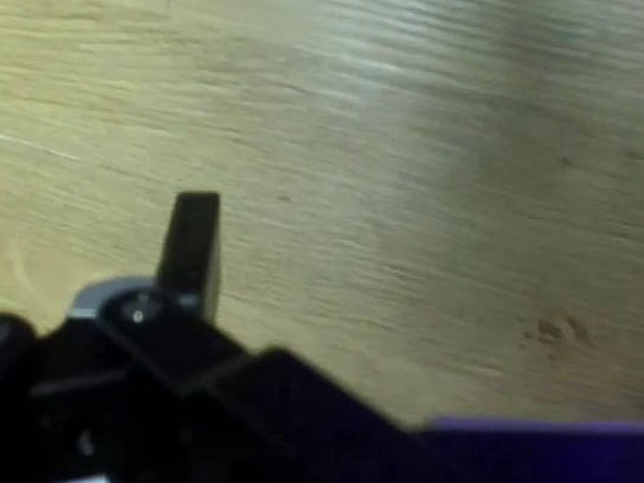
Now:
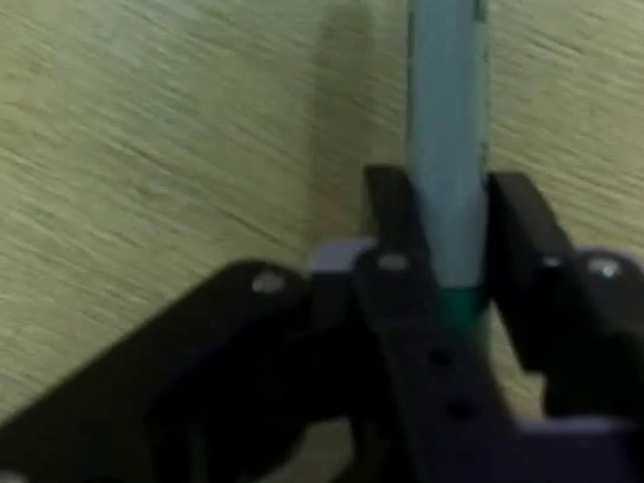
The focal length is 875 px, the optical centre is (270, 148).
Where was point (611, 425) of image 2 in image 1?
on the gripper
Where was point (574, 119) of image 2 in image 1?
out of view
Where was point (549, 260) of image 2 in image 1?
on the gripper
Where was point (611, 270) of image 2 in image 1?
on the gripper
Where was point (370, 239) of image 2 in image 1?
on the gripper
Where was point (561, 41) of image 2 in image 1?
out of view
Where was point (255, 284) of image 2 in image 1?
on the gripper
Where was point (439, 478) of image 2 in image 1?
on the gripper
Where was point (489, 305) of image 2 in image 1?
on the gripper
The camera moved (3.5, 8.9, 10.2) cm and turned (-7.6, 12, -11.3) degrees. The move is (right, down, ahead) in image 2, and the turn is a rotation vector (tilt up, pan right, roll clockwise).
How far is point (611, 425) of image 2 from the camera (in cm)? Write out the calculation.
In image 1: it moves with the camera, so can't triangulate
Depth by eye ~ 9.8 cm
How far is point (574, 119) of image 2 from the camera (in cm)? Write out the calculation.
In image 1: out of view, so can't triangulate
Depth by eye ~ 23.6 cm
